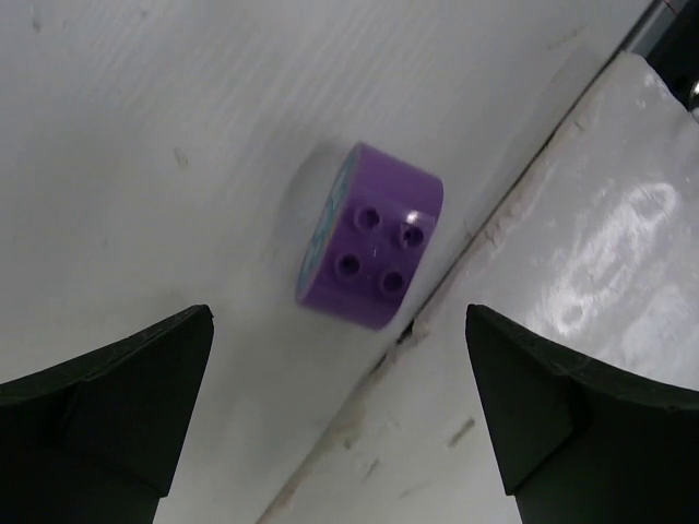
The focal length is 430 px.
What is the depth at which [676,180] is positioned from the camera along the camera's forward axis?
0.19 metres

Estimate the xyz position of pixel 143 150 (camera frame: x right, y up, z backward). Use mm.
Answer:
(-76, 43, -154)

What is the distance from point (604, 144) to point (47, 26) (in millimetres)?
215

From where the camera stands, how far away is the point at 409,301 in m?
0.19

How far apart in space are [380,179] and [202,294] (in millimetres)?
86

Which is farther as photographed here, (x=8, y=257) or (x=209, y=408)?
(x=209, y=408)

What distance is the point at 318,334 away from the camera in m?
0.18

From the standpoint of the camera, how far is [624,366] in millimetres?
216

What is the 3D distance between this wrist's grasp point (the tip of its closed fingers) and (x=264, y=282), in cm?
4.0

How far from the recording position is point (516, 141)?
0.18 metres

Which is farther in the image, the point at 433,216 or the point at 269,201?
the point at 269,201

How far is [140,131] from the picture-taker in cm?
15.2

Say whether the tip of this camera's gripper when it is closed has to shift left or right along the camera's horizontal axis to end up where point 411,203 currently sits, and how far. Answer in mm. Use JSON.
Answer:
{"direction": "right", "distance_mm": 25}

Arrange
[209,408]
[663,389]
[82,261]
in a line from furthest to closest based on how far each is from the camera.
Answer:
[209,408], [82,261], [663,389]

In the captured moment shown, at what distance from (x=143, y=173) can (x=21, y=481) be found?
115 millimetres

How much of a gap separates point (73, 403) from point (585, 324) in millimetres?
208

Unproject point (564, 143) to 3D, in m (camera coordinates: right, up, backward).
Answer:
(0.091, 0.053, -0.182)

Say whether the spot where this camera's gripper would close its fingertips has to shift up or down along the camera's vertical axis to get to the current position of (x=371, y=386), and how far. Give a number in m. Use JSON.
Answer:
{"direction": "down", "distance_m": 0.037}

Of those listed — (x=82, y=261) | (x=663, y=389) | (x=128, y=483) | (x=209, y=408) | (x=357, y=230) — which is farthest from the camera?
(x=209, y=408)

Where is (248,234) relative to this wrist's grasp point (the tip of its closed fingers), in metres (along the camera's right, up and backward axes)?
(-0.035, 0.030, -0.019)

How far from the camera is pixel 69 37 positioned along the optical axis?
142mm

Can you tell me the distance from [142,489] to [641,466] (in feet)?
0.34

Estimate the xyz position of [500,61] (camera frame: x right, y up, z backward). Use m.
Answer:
(0.060, 0.084, -0.172)

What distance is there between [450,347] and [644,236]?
10.7 cm

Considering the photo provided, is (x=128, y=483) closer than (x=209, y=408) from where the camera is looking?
Yes

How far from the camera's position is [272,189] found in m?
0.17

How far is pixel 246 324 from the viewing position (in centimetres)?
17.6
